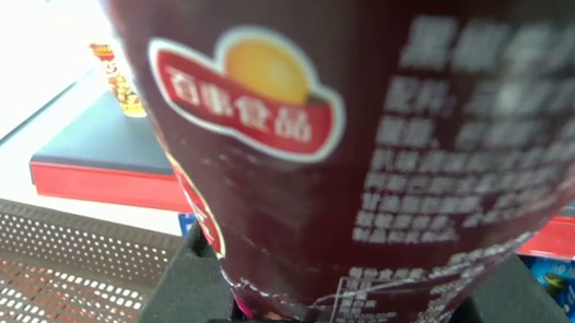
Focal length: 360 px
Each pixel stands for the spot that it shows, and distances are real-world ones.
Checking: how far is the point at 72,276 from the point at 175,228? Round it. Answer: 6 inches
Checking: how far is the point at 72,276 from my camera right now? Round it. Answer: 17 inches
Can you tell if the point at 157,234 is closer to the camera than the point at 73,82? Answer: Yes
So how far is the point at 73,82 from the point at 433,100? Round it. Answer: 94 inches
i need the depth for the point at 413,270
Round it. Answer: 2 inches
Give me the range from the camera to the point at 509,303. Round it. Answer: 3 inches
